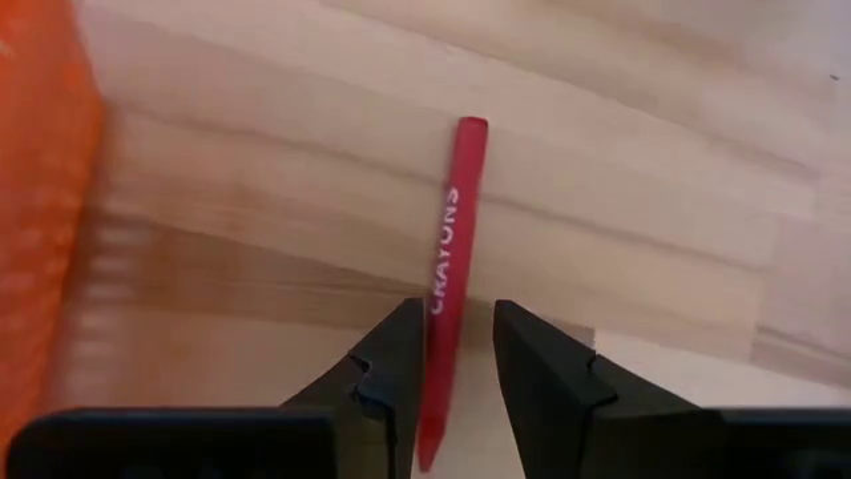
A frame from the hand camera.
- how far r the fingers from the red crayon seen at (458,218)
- 2.5 cm.
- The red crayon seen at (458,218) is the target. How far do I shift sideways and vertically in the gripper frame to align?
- Left: 0.2 cm; up: 2.2 cm.
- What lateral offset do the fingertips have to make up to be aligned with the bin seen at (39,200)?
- Left: 8.5 cm.
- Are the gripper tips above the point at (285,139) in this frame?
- No.
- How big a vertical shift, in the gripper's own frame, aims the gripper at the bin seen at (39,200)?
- Up: 3.4 cm.
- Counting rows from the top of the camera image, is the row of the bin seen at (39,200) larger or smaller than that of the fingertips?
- Smaller.
